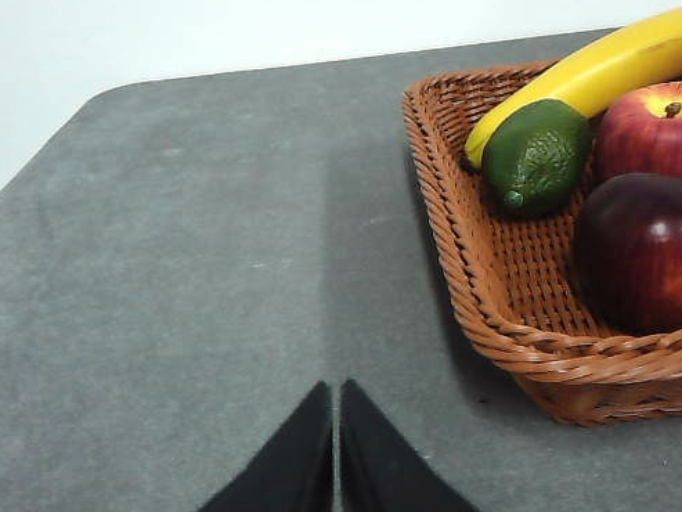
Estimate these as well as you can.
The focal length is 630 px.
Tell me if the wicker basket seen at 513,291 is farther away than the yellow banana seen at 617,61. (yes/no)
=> No
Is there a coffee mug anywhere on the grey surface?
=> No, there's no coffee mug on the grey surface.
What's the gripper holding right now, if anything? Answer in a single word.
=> Nothing
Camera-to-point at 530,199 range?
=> 34.2 centimeters
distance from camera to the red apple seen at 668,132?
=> 30.5 centimeters
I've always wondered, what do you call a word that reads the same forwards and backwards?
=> It's called a palindrome.
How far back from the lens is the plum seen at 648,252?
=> 25.5 centimeters
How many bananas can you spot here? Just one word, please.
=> One
